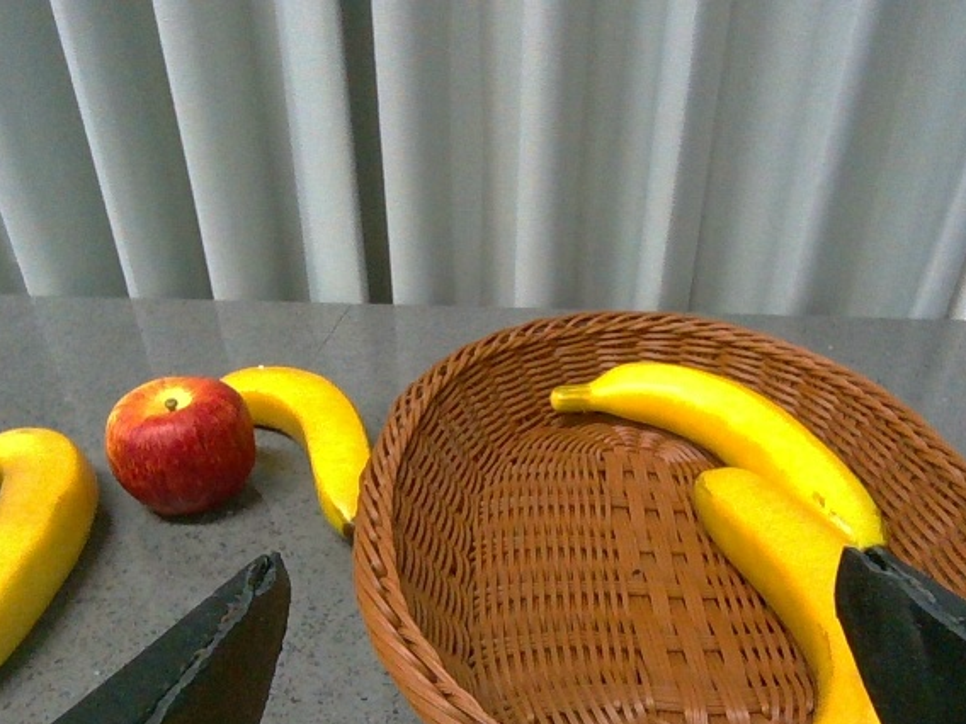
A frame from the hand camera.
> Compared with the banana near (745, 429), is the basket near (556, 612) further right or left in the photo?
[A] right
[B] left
B
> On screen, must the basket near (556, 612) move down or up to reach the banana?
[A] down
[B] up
B
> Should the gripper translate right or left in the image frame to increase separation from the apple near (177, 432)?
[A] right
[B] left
A
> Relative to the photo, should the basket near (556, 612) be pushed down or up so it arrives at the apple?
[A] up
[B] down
A
